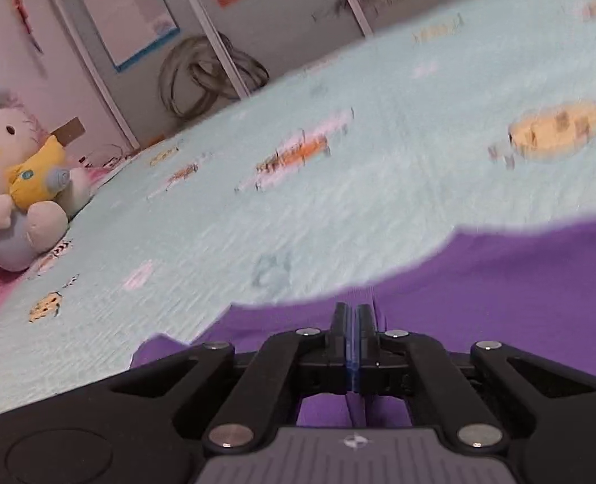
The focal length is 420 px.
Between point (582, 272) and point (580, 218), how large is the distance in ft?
0.153

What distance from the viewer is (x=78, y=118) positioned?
1.865m

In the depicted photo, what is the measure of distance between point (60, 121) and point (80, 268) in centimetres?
143.9

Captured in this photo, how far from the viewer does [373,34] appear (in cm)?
177.0

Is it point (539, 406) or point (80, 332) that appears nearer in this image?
point (539, 406)

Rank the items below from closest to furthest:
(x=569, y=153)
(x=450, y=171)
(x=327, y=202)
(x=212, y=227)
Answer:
(x=569, y=153), (x=450, y=171), (x=327, y=202), (x=212, y=227)

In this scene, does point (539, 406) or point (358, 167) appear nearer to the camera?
point (539, 406)

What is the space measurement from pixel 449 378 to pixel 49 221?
1078 millimetres

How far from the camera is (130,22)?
6.007ft

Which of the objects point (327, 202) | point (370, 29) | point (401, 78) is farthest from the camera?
point (370, 29)

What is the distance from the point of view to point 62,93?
5.811 feet

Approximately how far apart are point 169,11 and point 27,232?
4.592ft

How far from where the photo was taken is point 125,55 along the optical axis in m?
1.931

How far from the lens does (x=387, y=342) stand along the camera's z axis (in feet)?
0.352

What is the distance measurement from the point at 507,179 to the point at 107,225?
29.26 inches

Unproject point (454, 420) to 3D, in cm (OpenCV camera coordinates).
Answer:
(2.5, 3.1, 6.3)

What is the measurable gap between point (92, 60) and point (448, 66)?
2077mm

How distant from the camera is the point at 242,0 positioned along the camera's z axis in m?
1.764

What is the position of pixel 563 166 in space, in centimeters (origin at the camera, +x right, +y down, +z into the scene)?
(19.5, -5.4, 26.4)

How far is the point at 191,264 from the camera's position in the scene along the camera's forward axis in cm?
44.9

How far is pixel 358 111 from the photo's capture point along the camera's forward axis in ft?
1.865

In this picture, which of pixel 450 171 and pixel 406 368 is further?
pixel 450 171

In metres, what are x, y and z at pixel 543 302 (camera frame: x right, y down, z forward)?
(0.124, 0.033, 0.189)
